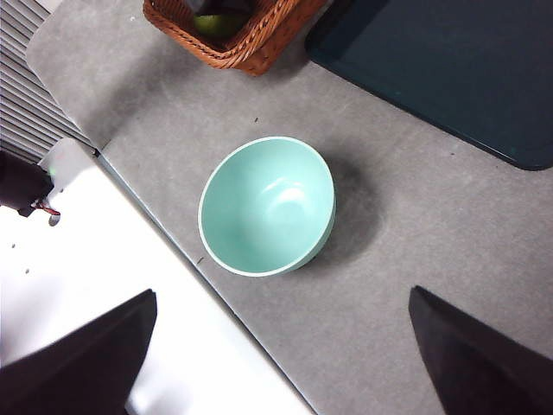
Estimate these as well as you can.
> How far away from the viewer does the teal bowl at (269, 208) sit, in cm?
About 36.9 cm.
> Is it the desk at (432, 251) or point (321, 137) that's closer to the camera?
The desk at (432, 251).
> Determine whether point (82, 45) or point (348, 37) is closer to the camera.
Point (348, 37).
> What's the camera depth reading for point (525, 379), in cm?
About 7.2 cm.
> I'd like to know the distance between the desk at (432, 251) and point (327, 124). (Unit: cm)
About 15.5 cm.
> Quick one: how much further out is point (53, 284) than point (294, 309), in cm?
About 11.8 cm.
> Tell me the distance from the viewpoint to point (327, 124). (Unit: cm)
About 37.9 cm.
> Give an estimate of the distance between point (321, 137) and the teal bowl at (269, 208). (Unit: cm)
About 8.7 cm.
